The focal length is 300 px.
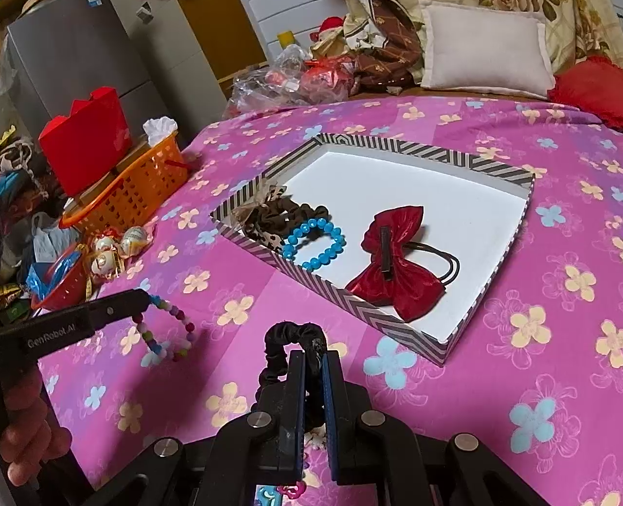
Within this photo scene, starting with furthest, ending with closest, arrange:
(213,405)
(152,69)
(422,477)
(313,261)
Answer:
(152,69)
(313,261)
(213,405)
(422,477)

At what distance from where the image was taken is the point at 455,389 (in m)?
0.17

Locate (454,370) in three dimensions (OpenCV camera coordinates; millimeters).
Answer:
(101, 80, 181)

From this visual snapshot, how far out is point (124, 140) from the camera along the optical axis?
1.759 feet

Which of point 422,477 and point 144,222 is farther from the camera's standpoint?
point 144,222

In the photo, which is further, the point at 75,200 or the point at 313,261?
the point at 75,200

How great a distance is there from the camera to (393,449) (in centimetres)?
5.7

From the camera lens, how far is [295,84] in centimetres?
90.1

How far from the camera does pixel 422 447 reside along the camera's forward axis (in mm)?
61

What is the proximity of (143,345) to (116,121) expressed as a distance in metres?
0.49

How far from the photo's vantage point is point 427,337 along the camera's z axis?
16.9cm

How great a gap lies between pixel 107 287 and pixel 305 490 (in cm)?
45.8

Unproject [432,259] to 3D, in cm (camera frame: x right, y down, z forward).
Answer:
(10.9, 0.4, 25.6)

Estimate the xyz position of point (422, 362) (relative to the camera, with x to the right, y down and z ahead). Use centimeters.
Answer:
(8.0, 7.7, 19.4)

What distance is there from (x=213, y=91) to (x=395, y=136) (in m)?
1.35

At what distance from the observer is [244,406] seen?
8.31 inches

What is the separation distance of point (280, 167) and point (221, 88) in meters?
1.25

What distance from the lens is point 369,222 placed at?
0.32 m

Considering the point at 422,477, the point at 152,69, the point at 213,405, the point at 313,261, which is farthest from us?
the point at 152,69

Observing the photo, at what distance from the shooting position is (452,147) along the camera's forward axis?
38.9 centimetres

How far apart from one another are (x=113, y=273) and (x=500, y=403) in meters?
0.56

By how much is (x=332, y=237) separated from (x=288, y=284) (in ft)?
0.23
